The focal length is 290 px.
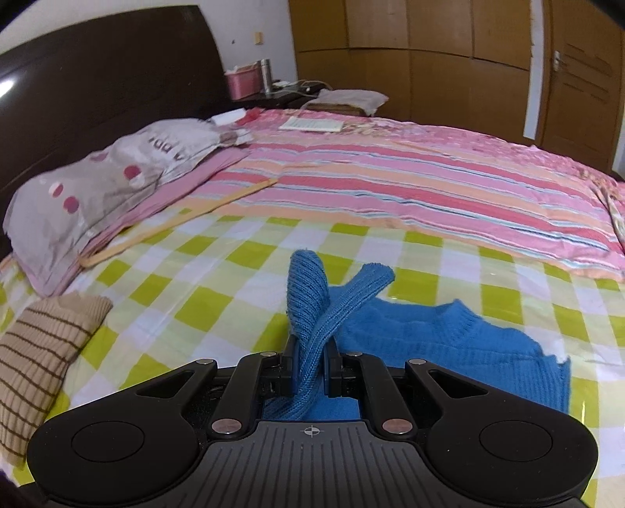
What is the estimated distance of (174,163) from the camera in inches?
23.41

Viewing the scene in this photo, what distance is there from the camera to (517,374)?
207mm

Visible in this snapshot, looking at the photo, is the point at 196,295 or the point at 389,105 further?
the point at 389,105

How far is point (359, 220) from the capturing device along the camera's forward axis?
447mm

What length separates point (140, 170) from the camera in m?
0.533

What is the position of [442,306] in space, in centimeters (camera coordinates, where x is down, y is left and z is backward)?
(3.8, -13.3, -27.9)

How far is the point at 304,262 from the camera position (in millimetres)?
162

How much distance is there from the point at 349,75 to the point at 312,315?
2.091 m

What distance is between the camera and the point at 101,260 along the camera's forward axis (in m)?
0.420

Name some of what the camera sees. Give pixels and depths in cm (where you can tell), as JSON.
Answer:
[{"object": "ribbed sleeve", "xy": [312, 297], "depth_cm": 14.9}, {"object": "grey pillow", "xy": [97, 188], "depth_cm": 44.8}, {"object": "pink striped bedspread", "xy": [429, 184], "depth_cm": 52.5}, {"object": "thin wooden stick", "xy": [175, 223], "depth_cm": 50.8}, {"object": "folded beige striped garment", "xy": [43, 352]}]

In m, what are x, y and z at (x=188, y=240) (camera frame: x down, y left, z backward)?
(-0.050, 0.209, -0.452)

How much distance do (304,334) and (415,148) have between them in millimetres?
699

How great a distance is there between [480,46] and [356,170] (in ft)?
5.328

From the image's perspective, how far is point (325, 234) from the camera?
0.424 meters

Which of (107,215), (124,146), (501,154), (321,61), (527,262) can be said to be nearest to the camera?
(527,262)

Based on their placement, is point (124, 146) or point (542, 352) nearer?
point (542, 352)

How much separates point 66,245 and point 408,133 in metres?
0.922

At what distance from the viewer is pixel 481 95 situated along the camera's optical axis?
4.620ft
